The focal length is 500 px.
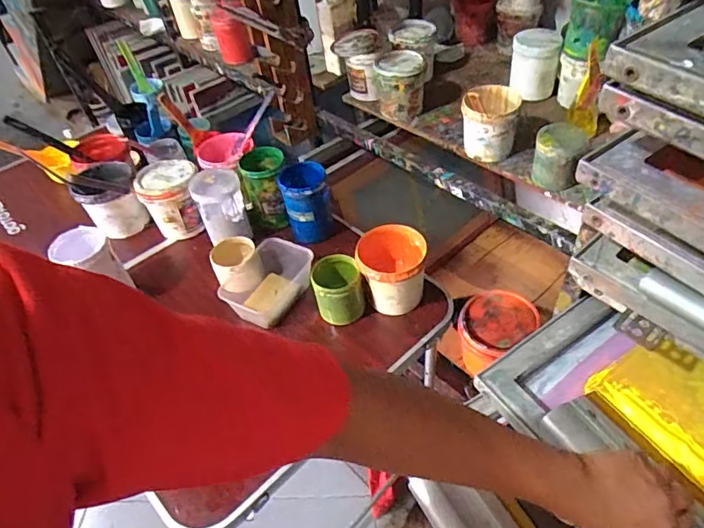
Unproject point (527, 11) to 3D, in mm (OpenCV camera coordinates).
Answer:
(471, -675, 1312)

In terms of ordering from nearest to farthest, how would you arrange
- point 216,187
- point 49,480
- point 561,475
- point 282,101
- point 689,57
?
point 49,480 < point 689,57 < point 561,475 < point 216,187 < point 282,101

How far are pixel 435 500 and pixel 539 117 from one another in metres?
0.98

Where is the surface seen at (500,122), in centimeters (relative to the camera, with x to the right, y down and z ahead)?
(30.3, -28.8, 100.3)

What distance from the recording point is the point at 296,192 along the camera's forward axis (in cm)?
99.6

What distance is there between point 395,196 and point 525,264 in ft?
1.97

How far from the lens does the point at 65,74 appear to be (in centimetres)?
225.6

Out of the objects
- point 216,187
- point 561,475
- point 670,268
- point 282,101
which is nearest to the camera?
point 561,475

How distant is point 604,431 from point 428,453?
0.28 metres

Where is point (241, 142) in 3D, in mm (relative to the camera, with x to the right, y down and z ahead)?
(-248, -274, 1162)

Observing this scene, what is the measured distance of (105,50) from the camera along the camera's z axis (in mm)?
2042

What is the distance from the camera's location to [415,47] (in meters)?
1.28

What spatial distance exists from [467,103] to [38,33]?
77.26 inches

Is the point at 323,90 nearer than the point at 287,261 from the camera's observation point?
No

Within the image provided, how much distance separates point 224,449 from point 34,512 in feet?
0.30

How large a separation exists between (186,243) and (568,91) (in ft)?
3.14

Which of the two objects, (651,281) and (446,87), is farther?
(446,87)

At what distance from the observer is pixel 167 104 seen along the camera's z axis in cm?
117.4

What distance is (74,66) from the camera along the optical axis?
2.19 m

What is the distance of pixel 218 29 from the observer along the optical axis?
1.47 meters

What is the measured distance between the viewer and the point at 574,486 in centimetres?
42.5

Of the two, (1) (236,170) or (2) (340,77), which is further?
(2) (340,77)

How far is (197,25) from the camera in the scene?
5.132 ft
